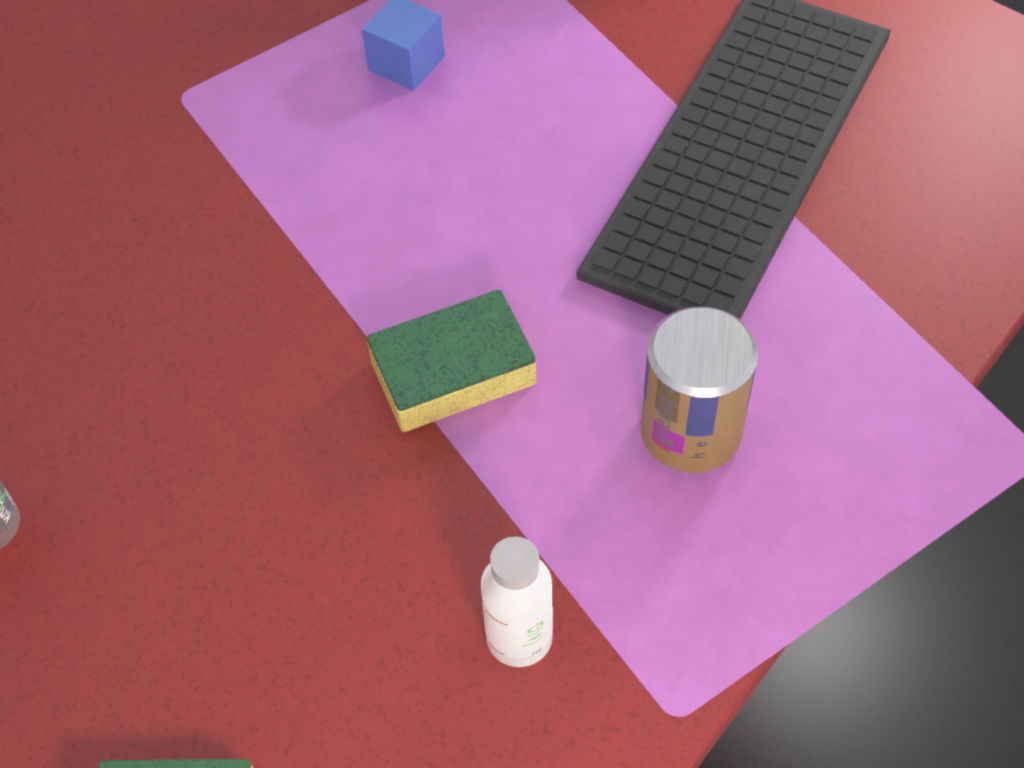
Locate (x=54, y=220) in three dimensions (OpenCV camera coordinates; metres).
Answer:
(-0.375, -0.134, 1.207)

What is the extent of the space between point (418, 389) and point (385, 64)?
1.143 ft

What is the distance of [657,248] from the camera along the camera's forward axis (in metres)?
1.16

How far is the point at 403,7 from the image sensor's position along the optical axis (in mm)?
1261

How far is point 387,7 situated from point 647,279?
34.6 cm

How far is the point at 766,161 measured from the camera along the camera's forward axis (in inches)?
47.13

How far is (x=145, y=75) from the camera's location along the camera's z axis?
1295mm

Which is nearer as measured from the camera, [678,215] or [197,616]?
[197,616]

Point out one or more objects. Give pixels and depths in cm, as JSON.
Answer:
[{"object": "can", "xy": [697, 388], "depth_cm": 97.0}, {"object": "sponge", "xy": [452, 360], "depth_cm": 107.7}]

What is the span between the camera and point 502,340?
3.561ft

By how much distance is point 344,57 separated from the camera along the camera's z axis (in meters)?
1.30

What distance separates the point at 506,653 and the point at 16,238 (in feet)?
1.80

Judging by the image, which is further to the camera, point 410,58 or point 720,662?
point 410,58

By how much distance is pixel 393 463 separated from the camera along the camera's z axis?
1073 millimetres

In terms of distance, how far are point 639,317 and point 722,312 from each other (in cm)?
14.2

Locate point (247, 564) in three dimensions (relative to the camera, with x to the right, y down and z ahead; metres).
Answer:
(-0.185, 0.127, 1.031)

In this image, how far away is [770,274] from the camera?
45.50 inches
